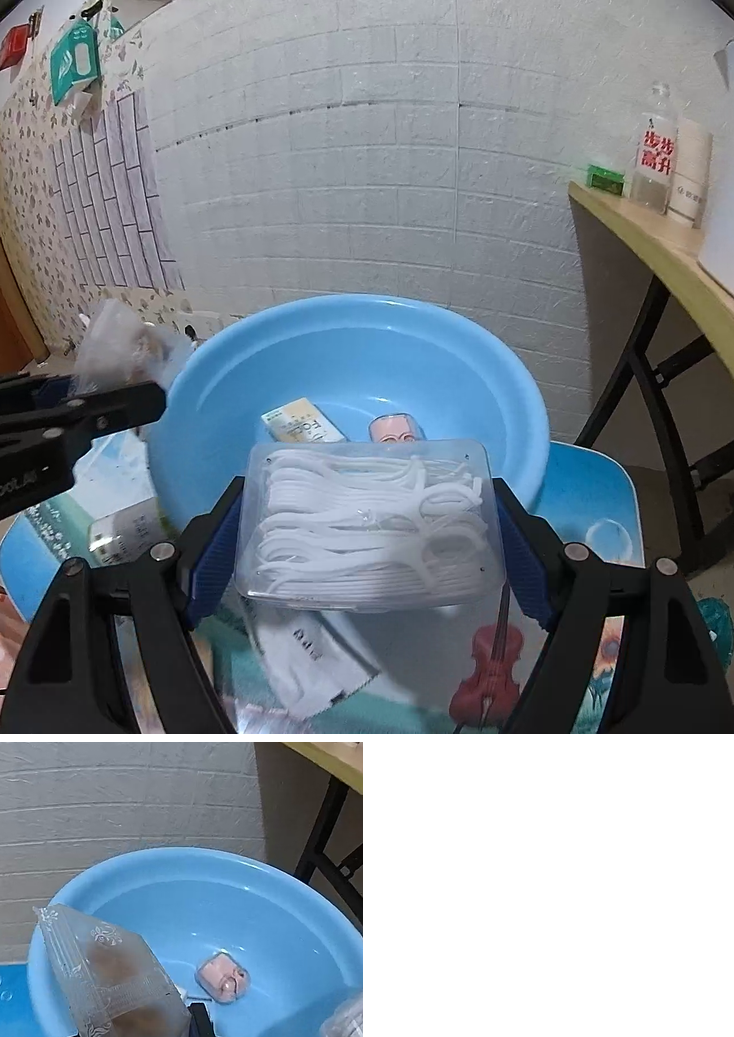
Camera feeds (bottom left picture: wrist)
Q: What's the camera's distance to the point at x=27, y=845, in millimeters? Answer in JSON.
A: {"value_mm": 619}
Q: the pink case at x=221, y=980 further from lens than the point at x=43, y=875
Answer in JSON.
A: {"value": false}
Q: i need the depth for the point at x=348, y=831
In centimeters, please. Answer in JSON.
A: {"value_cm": 61.8}
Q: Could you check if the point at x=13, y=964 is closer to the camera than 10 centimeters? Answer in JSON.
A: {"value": false}
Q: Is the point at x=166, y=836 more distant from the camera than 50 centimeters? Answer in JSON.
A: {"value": true}
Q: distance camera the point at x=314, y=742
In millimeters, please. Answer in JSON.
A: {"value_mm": 449}
